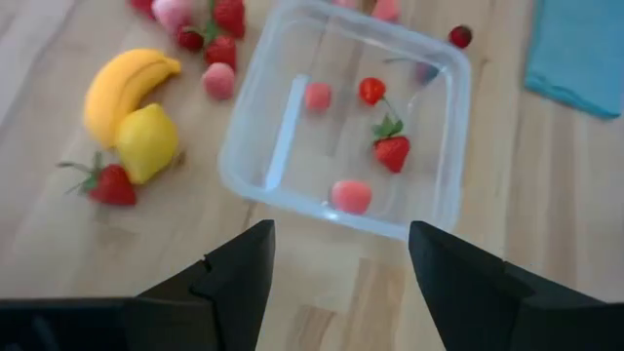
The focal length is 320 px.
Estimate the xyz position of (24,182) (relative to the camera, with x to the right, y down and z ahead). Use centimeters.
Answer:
(-22.9, 0.3, 24.7)

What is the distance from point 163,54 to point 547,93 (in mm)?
399

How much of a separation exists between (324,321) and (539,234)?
0.228 metres

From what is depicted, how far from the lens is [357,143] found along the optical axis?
0.301m

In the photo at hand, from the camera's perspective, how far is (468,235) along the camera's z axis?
0.295m

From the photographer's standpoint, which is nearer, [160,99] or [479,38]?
[160,99]

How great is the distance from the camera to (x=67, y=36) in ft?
0.927

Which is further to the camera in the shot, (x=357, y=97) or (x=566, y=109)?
(x=566, y=109)

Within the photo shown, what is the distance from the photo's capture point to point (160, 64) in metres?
0.270

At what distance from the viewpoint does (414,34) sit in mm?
258

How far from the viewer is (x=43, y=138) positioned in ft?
0.844

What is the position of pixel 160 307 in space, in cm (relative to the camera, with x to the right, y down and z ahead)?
(-2.0, 1.7, 4.1)

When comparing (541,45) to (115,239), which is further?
(541,45)

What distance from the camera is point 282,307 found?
0.254 m

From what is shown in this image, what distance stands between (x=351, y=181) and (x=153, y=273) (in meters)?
0.173

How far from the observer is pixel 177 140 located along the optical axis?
10.23 inches

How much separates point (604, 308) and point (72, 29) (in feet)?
1.270

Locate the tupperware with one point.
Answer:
[238, 167]
